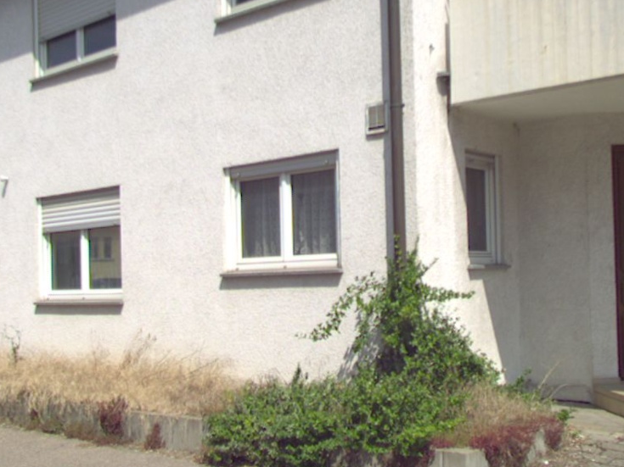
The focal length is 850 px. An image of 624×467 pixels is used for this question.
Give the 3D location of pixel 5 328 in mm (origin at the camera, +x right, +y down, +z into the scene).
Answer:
(-3957, 1190, 10799)

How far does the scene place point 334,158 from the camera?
24.5 feet

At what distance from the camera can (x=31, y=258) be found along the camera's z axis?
10.4 m

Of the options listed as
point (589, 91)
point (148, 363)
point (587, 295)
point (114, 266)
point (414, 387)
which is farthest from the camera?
point (114, 266)

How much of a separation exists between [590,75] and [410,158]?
58.2 inches

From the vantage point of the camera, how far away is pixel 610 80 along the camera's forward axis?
6.72 m

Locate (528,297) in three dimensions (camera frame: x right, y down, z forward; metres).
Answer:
(2.05, 0.60, 8.07)

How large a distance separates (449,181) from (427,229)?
1.79 ft

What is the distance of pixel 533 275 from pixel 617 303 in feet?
2.57

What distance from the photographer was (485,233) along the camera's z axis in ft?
25.9

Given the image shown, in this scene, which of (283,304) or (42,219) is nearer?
(283,304)

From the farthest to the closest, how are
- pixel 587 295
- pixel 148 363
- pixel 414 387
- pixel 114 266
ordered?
pixel 114 266 > pixel 148 363 > pixel 587 295 > pixel 414 387

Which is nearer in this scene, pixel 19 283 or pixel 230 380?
pixel 230 380

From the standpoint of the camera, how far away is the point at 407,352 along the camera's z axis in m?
6.50

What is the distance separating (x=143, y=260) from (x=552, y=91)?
4465mm

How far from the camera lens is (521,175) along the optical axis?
8163 mm

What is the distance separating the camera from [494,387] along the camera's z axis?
6484 mm

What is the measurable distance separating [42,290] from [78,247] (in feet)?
2.23

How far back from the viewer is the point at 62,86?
32.9 ft

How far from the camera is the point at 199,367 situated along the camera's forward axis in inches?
328

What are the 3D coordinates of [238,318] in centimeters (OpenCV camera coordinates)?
(-70, 79, 811)

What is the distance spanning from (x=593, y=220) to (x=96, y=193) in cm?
538

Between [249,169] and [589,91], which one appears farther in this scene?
[249,169]
